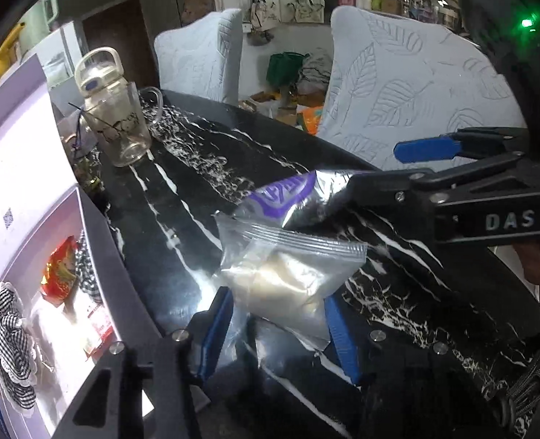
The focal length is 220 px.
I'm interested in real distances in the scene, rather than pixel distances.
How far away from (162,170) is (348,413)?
30.2 cm

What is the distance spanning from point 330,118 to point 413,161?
344mm

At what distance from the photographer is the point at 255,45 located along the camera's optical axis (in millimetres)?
1527

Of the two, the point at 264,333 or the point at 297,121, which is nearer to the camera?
the point at 264,333

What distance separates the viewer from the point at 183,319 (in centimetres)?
13.9

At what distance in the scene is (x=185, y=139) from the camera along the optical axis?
0.295 meters

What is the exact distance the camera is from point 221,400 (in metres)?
0.102

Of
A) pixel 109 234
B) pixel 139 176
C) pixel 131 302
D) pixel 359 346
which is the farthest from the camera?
pixel 139 176

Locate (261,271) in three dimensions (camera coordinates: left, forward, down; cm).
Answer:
(0.4, 10.7, 2.5)

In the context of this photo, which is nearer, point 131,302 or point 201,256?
point 131,302

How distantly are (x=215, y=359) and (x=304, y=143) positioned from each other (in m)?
0.244

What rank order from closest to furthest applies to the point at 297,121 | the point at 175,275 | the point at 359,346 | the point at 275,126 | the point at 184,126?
1. the point at 359,346
2. the point at 175,275
3. the point at 275,126
4. the point at 184,126
5. the point at 297,121

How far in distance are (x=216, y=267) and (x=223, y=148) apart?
6.42 inches

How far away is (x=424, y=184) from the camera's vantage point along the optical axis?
0.078 metres

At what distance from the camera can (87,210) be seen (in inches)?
6.02

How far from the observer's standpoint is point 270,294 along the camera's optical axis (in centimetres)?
10.4

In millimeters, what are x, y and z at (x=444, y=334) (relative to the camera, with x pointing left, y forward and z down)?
(-128, 108, 81)

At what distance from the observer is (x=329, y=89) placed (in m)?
0.423

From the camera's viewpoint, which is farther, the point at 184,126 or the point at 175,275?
the point at 184,126

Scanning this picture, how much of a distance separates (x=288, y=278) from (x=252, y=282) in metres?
0.018

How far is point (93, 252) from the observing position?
0.378 ft

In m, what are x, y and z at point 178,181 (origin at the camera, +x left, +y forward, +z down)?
(0.103, 0.234, -0.043)

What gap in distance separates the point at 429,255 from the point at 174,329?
0.686ft
